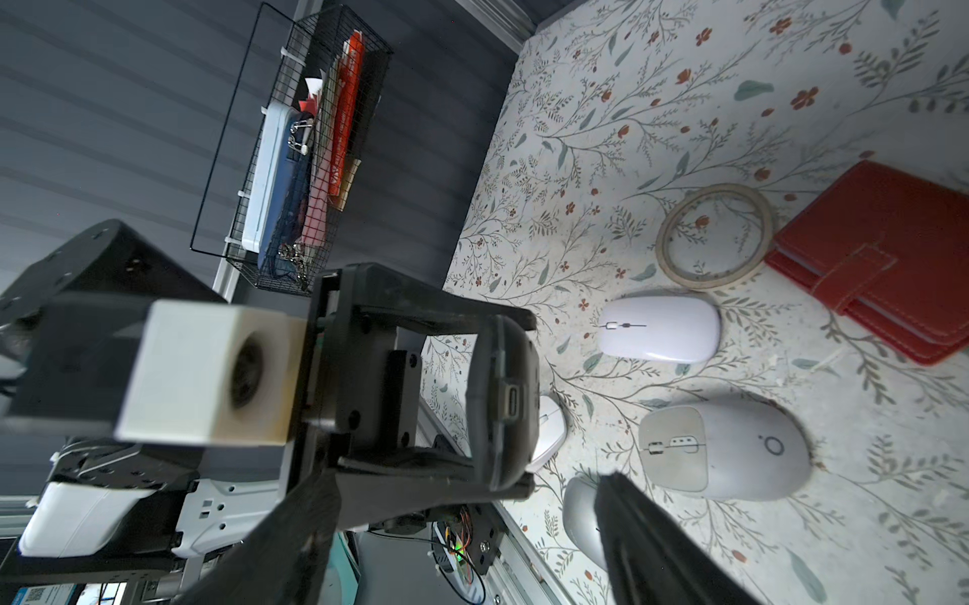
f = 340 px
Input: How wide should I open the fingers to get around the pale lilac mouse located at (659, 326)?
Output: about 5.4 cm
Input: The pale lilac mouse located at (659, 326) is how far from the camera?
Output: about 30.4 cm
